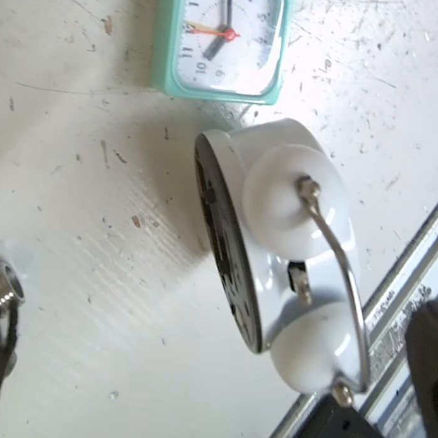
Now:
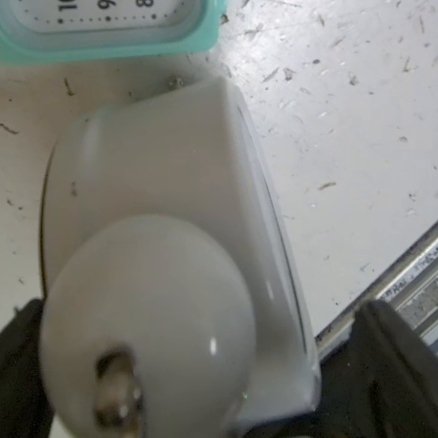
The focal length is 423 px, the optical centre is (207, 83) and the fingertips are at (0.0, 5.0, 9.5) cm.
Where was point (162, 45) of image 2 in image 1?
[247, 100]
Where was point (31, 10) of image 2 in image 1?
[182, 70]
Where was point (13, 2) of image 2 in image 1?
[178, 62]
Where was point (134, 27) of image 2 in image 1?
[233, 88]
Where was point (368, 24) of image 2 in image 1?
[340, 118]
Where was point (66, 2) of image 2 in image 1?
[200, 69]
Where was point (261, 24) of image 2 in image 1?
[283, 108]
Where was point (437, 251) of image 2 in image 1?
[387, 301]
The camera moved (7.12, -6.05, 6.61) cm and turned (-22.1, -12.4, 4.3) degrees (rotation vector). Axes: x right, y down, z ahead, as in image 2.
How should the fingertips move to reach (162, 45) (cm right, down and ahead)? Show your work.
In image 1: (247, 100)
Lens distortion: small
Corrected for the turn = (247, 100) rotated by (22.1, 12.4, -4.3) degrees = (344, -80)
Disparity in x = 344 - 162 = 182 px
Pixels from centre = 344 - 207 = 137 px
Depth = (focal length * move right - pixels from centre * move ahead) / disparity = (423 * 7.12 - 137 * 6.61) / 182 = (3011.76 - 905.57) / 182 = 2106.19 / 182 = 11.6 cm
Right of the camera = (x - centre x) * depth / focal length = (162 - 207) * 11.6 / 423 = -1.2 cm
Down from the camera = (y - centre y) * depth / focal length = (45 - 83) * 11.6 / 423 = -1.0 cm
Offset = (right, down, depth) - fingertips = (-1.2, -1.0, 11.6) - (0.0, 5.0, 9.5) = (-1.2, -6.0, 2.1) cm
Between the fingers? no
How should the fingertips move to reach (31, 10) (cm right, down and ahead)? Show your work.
In image 1: (182, 70)
Lens distortion: small
Corrected for the turn = (182, 70) rotated by (22.1, 12.4, -4.3) degrees = (270, -107)
Disparity in x = 270 - 31 = 239 px
Pixels from centre = 270 - 207 = 63 px
Depth = (focal length * move right - pixels from centre * move ahead) / disparity = (423 * 7.12 - 63 * 6.61) / 239 = (3011.76 - 416.43) / 239 = 2595.33 / 239 = 10.9 cm
Right of the camera: about -4.5 cm
Down from the camera: about -1.7 cm
Offset = (right, down, depth) - fingertips = (-4.5, -1.7, 10.9) - (0.0, 5.0, 9.5) = (-4.5, -6.7, 1.4) cm
Between the fingers? no
